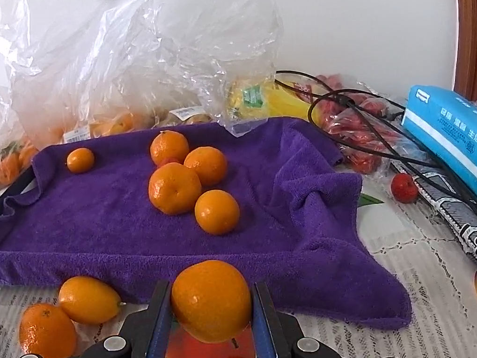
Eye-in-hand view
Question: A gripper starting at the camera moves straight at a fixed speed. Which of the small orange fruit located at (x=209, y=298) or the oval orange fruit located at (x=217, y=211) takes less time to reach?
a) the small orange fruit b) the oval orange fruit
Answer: a) the small orange fruit

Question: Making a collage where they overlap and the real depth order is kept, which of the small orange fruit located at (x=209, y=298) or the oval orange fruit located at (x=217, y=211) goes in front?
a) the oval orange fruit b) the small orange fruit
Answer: b) the small orange fruit

